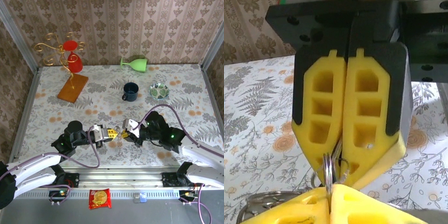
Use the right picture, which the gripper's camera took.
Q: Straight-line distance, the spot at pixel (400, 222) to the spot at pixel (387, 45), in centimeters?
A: 7.2 centimeters.
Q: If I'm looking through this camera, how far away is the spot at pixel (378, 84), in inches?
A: 4.3 inches.
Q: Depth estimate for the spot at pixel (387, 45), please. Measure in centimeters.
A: 10.9 centimeters.
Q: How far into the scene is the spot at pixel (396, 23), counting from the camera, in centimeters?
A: 11.2 centimeters.
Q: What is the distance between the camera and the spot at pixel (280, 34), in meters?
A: 0.143 meters.
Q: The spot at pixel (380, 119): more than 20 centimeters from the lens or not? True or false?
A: False.
